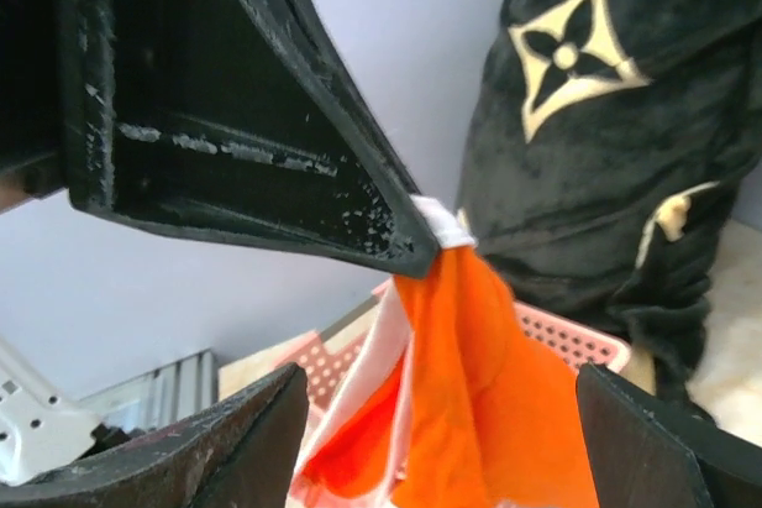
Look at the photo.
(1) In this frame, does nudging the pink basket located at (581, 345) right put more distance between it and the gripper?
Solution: yes
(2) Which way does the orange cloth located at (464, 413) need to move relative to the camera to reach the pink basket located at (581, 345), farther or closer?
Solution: farther
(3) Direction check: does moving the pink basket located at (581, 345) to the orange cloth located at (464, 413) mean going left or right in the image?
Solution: left
